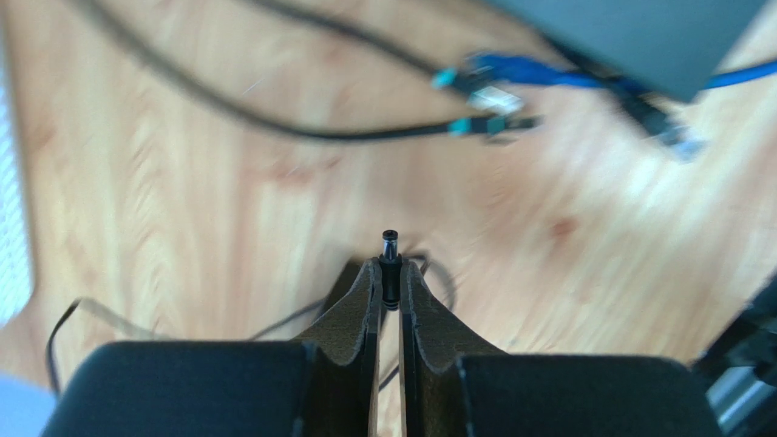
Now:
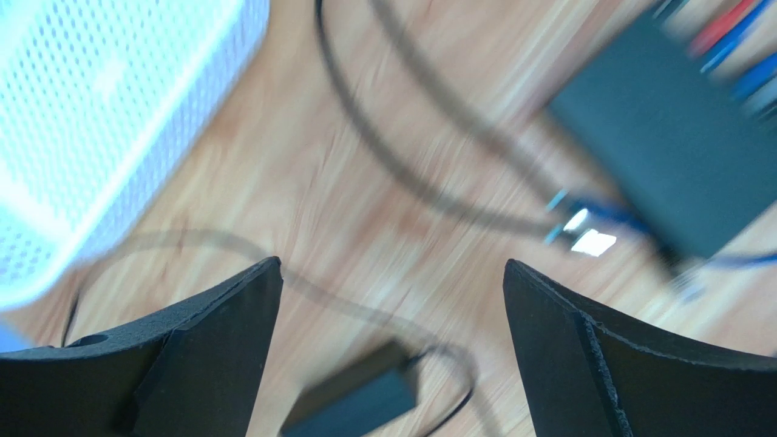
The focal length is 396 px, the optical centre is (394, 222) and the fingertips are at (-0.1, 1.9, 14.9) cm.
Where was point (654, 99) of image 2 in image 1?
out of view
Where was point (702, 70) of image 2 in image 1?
out of view
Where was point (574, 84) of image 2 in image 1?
out of view
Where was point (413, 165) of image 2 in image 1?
[256, 98]
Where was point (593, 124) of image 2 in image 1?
out of view
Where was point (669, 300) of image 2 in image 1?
[664, 157]
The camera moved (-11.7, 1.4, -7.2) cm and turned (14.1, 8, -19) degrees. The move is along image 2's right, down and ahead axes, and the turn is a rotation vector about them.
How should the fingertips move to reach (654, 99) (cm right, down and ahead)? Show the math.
Same point in image 1: out of view, so can't triangulate
Depth ≈ 26.0 cm
Right of the camera ≈ 17.3 cm
Down from the camera ≈ -8.2 cm
From the fingertips = (right, down, depth) − fingertips = (17.3, -8.2, 26.0) − (-0.1, 1.9, 14.9) = (17.4, -10.1, 11.1) cm
Between the fingers? no
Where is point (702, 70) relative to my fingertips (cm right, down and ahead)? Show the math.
Same point in image 1: out of view, so can't triangulate
Depth ≈ 25.4 cm
Right of the camera ≈ 20.1 cm
Down from the camera ≈ -9.9 cm
From the fingertips = (right, down, depth) − fingertips = (20.1, -9.9, 25.4) − (-0.1, 1.9, 14.9) = (20.2, -11.8, 10.5) cm
Between the fingers? no
